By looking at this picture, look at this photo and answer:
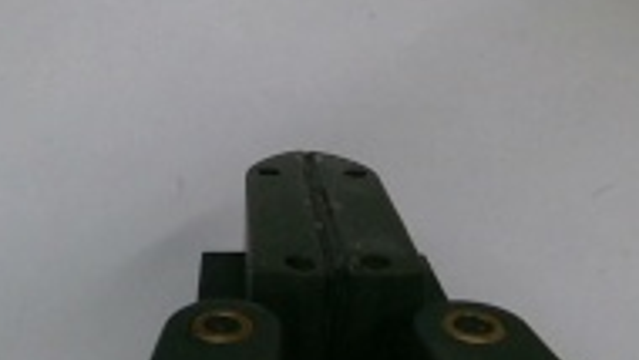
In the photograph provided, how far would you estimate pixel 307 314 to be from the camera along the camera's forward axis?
0.080m

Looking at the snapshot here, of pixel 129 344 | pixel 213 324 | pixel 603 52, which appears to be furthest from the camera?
pixel 603 52

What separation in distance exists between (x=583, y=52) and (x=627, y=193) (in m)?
0.029

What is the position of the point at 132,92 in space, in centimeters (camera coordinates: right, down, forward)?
(-3.7, -1.7, 14.1)

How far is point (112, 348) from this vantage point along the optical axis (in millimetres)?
118

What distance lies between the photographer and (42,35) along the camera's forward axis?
0.487ft

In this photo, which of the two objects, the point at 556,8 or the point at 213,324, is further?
the point at 556,8

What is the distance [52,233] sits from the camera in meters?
0.127

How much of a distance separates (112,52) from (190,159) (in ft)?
0.101

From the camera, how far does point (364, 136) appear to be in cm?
13.4

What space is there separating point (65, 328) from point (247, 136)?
47 millimetres

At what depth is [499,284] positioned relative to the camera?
0.120 m

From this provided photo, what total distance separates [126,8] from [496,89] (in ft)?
0.249

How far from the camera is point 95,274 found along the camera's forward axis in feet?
0.406

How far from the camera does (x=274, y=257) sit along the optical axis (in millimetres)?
82

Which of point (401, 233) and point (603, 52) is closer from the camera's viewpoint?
point (401, 233)

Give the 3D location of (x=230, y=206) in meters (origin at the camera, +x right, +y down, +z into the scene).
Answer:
(-0.016, 0.005, 0.129)

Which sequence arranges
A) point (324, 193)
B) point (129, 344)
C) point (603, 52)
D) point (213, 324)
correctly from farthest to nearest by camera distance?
point (603, 52)
point (129, 344)
point (324, 193)
point (213, 324)

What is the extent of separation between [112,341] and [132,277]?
0.45 inches

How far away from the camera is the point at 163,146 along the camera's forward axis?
0.135m

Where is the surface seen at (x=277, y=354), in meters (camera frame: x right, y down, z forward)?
(-0.004, 0.017, 0.069)

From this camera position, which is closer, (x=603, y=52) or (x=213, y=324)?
(x=213, y=324)

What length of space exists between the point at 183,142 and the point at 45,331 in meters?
0.042
